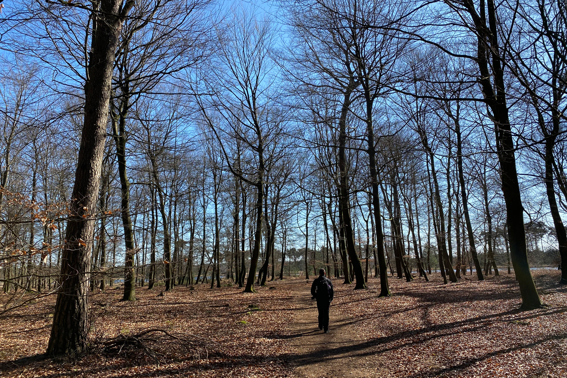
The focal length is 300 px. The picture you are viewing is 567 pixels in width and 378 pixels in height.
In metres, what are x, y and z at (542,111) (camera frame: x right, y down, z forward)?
(3.15, -0.95, 3.65)

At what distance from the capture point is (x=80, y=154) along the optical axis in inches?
212

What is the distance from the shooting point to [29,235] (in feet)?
22.2

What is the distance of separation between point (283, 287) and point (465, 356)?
16.6 m

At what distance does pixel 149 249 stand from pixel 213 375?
6.53 m

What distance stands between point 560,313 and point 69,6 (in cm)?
1078

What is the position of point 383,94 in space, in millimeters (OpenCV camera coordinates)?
(2268, -2142, 6781)

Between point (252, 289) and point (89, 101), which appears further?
point (252, 289)

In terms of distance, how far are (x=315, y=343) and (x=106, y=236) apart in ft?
16.2

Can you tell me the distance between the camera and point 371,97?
243 inches

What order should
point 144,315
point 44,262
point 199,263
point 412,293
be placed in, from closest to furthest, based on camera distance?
point 44,262 → point 144,315 → point 412,293 → point 199,263

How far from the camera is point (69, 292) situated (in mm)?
4887

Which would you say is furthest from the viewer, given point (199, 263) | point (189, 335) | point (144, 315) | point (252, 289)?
point (199, 263)

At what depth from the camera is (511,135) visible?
13.9 feet

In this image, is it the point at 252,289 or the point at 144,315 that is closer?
the point at 144,315

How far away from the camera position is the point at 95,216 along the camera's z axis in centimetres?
507

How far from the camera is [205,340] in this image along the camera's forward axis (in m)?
6.01

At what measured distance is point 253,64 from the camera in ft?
52.2

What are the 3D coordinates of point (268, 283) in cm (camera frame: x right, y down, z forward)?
(-134, 821, 2592)

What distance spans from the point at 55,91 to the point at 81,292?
14.5 ft

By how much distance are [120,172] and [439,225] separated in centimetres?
2172

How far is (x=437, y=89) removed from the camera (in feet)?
16.9

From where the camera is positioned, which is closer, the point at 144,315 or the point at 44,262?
the point at 44,262
